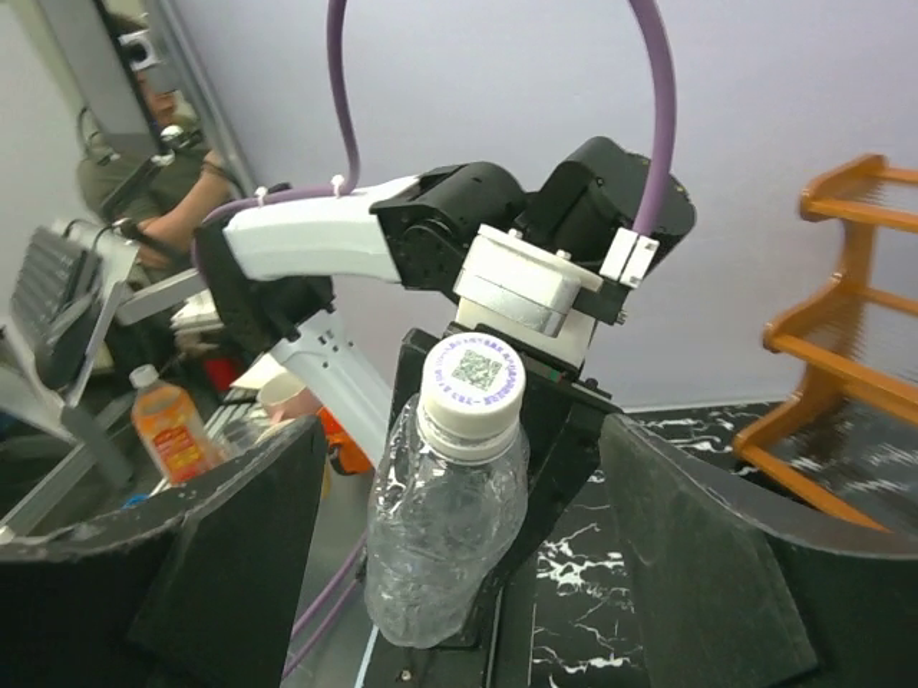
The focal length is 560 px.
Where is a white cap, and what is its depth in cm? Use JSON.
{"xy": [474, 380], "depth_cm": 15.6}
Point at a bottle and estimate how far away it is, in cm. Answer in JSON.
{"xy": [448, 500], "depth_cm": 18.0}
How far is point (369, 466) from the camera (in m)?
0.802
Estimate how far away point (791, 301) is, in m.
0.710
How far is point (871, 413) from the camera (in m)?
0.664
